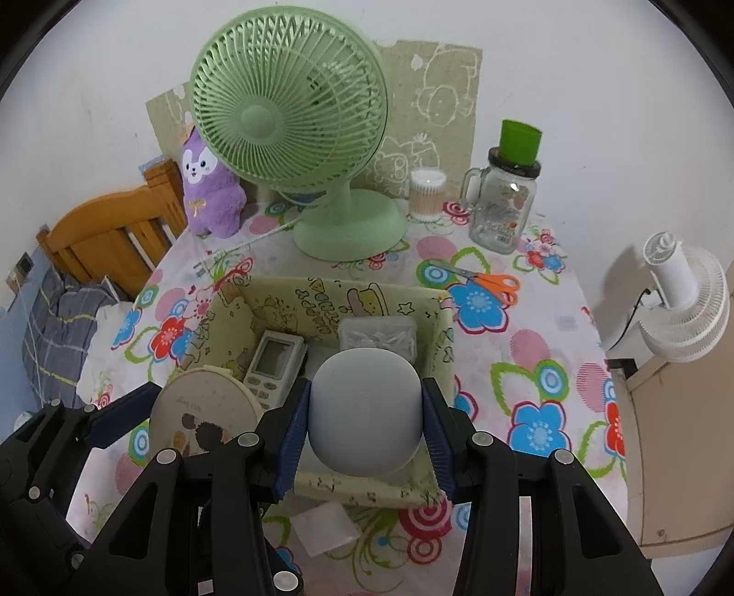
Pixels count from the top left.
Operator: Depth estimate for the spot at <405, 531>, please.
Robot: The depth is 18.5 cm.
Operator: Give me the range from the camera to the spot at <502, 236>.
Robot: 34.6 cm from the camera.
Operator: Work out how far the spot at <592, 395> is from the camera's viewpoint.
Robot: Around 23.5 cm.
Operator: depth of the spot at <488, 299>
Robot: Its depth is about 32.6 cm.
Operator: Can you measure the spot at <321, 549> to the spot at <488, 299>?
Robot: They're about 32.0 cm apart.
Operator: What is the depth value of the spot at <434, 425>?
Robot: It's 8.9 cm away.
